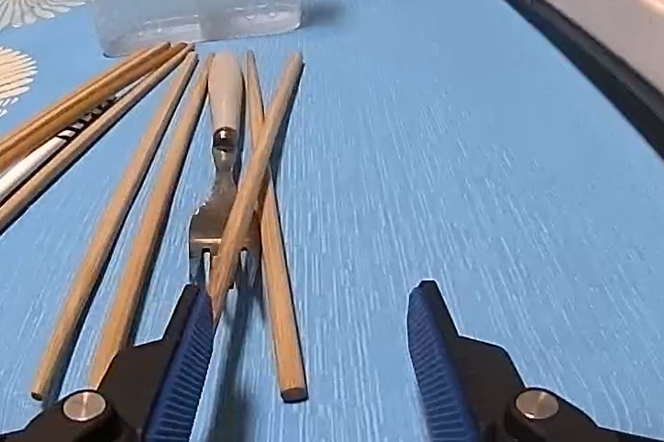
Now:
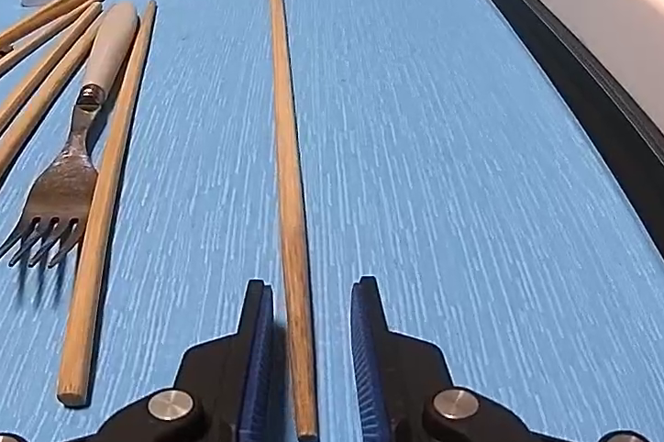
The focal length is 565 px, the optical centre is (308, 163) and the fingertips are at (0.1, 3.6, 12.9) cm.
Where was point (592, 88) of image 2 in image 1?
[643, 108]
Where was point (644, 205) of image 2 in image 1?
out of view
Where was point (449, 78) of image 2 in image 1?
[535, 111]
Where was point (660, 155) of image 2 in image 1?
out of view
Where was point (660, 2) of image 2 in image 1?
out of view
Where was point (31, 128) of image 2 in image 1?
[178, 169]
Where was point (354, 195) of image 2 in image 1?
[492, 211]
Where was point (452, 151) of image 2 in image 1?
[556, 172]
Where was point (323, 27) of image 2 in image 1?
[414, 71]
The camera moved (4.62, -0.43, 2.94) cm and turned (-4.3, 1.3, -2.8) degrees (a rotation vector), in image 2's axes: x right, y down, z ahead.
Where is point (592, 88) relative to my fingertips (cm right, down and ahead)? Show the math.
In image 1: (643, 108)
Lens distortion: too large to triangulate
Depth ≈ 19.9 cm
Right of the camera ≈ 11.0 cm
Down from the camera ≈ -2.9 cm
Offset = (right, down, depth) − fingertips = (11.0, -2.9, 19.9) − (0.1, 3.6, 12.9) = (10.9, -6.5, 7.0) cm
Between the fingers? no
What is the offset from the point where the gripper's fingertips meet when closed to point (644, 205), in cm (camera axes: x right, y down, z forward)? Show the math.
In image 1: out of view, so can't triangulate
Depth ≈ 15.4 cm
Right of the camera ≈ 10.5 cm
Down from the camera ≈ 1.3 cm
Offset = (right, down, depth) − fingertips = (10.5, 1.3, 15.4) − (0.1, 3.6, 12.9) = (10.4, -2.3, 2.5) cm
Between the fingers? no
